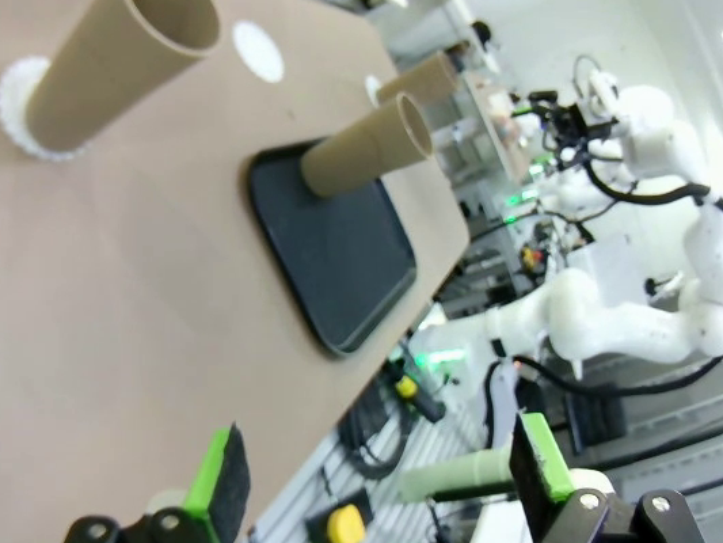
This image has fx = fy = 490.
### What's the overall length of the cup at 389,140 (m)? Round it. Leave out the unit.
0.17

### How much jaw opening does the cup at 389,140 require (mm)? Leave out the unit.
69

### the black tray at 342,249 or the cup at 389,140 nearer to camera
cup

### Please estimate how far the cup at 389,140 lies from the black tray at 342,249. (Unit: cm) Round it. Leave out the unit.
17

